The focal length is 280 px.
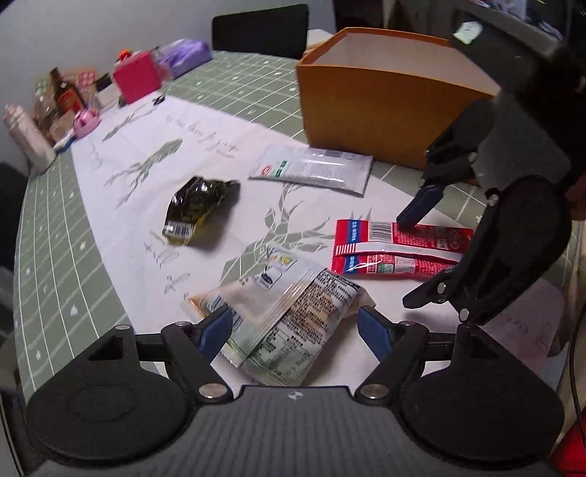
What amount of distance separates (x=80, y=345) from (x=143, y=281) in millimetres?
113

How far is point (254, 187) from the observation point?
1.011 feet

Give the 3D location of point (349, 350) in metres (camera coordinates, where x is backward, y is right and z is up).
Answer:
(-0.190, 0.043, -0.084)

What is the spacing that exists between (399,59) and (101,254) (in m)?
0.524

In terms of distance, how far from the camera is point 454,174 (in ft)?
0.533

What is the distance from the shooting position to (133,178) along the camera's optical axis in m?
0.373

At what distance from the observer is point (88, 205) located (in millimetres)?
364

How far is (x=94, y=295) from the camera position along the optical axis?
257 mm

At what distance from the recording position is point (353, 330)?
0.198m

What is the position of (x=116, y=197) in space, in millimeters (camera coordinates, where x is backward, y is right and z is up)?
(-356, -270, 65)

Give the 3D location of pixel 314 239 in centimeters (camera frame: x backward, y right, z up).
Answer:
(-25.4, 2.0, 0.0)

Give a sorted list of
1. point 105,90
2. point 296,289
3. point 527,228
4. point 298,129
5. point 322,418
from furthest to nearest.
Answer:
1. point 105,90
2. point 298,129
3. point 296,289
4. point 527,228
5. point 322,418

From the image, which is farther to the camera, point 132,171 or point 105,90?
point 105,90

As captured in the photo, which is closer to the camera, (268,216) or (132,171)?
(268,216)

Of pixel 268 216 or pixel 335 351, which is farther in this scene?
pixel 268 216

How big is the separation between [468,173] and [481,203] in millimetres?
133

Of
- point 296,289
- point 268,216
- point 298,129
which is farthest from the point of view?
point 298,129

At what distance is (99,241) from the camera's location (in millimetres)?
307

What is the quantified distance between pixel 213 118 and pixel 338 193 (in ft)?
0.937

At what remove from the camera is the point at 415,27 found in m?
0.557

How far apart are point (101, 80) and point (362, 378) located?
3.544 feet

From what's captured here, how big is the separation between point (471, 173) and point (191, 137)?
400 millimetres

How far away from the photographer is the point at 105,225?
0.323 meters
